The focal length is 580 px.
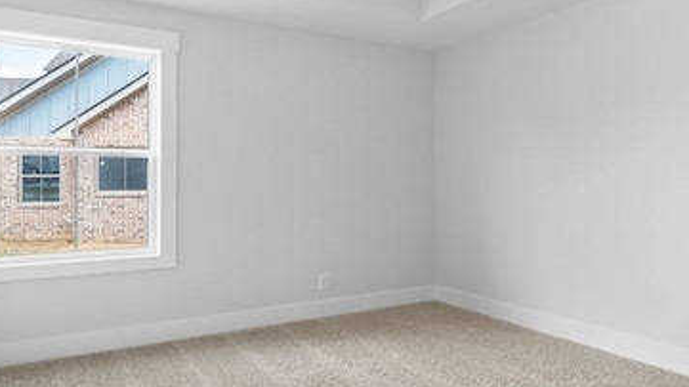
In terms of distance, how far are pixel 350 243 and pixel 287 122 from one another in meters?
1.12

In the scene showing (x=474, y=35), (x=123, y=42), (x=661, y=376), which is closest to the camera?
(x=661, y=376)

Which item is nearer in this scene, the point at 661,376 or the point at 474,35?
the point at 661,376

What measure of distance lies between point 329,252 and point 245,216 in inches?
30.5

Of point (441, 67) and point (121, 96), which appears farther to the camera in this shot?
point (441, 67)

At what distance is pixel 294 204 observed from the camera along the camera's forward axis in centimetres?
452

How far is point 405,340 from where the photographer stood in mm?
3986

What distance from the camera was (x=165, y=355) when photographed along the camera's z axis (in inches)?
146

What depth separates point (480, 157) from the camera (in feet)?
15.5

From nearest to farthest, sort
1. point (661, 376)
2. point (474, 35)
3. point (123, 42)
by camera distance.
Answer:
1. point (661, 376)
2. point (123, 42)
3. point (474, 35)

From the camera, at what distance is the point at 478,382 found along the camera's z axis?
3172 mm

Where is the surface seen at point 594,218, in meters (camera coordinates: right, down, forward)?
(1.68, 0.16, 3.79)

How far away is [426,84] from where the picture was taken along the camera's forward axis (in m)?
5.16

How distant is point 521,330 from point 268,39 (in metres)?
2.87

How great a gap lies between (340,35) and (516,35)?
54.7 inches

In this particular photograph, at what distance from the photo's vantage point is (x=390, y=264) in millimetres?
5001

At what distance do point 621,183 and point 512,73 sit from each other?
1249mm

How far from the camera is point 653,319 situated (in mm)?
3435

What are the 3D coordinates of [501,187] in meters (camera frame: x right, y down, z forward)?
(1.25, -0.05, 4.54)

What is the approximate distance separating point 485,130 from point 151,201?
103 inches

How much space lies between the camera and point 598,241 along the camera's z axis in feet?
12.4

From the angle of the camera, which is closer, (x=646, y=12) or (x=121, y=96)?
(x=646, y=12)

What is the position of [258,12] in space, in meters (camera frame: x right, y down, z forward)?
(-0.60, -1.29, 4.06)
